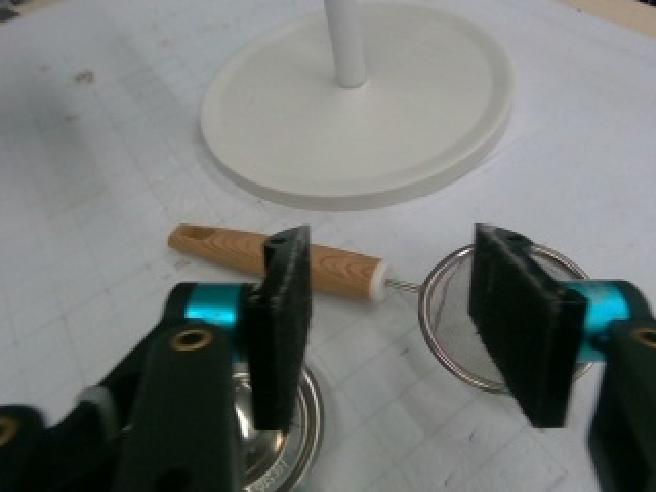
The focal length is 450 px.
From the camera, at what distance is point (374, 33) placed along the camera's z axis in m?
0.325

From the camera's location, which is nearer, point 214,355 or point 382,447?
point 214,355

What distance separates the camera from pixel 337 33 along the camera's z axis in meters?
0.264

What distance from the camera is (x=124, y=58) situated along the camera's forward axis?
0.387m

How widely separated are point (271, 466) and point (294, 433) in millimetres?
13

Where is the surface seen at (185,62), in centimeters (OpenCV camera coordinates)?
(-11.6, -14.9, 36.6)

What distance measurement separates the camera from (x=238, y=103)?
0.302 m

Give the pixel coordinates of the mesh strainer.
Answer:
(394,281)

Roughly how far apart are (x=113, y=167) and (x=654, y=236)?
1.027ft

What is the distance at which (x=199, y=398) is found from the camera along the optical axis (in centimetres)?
5.8

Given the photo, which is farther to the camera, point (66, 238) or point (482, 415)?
point (66, 238)

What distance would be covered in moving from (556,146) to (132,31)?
1.247ft

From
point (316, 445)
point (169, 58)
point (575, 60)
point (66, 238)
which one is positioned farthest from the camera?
point (169, 58)

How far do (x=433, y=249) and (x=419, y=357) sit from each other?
0.057m

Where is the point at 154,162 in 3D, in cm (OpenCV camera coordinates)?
(-11.3, -5.4, 29.5)

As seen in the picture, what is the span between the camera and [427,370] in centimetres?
18.1

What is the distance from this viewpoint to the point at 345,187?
0.237 meters

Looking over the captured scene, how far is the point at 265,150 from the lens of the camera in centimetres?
26.7
